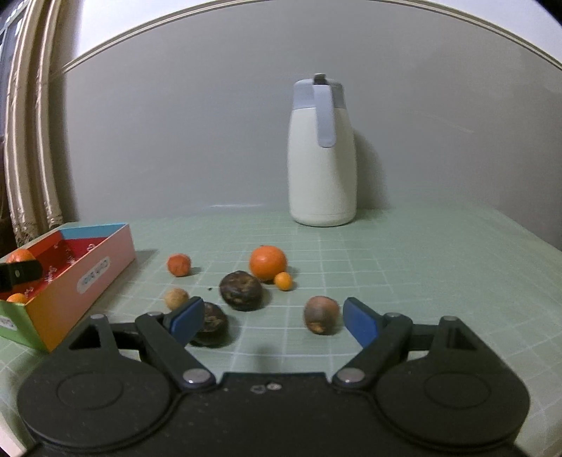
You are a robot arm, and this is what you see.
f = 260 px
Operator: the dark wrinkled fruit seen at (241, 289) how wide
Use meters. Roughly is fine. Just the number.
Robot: 0.04
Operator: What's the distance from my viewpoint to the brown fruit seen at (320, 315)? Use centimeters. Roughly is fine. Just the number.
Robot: 20
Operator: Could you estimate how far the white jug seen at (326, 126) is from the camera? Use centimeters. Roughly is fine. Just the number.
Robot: 36
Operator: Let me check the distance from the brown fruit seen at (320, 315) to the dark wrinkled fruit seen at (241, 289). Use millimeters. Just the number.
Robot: 84
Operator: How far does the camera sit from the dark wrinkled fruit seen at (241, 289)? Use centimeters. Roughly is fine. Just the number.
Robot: 25
